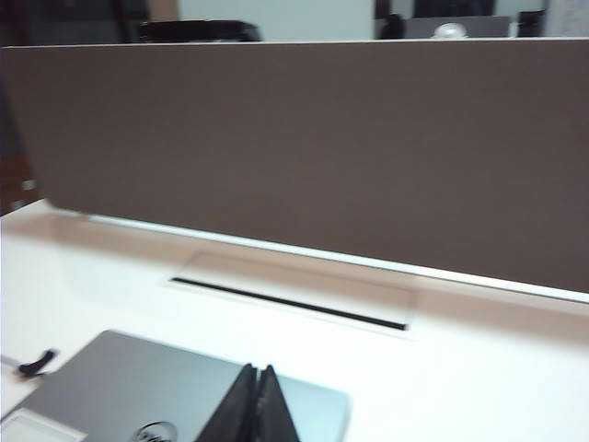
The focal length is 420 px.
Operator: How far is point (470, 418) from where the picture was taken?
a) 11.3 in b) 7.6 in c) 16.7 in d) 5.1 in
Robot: c
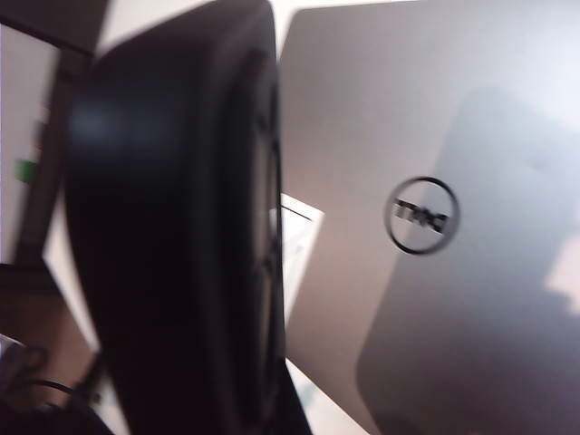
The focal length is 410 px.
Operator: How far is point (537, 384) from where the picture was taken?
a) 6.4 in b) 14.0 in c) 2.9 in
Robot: a
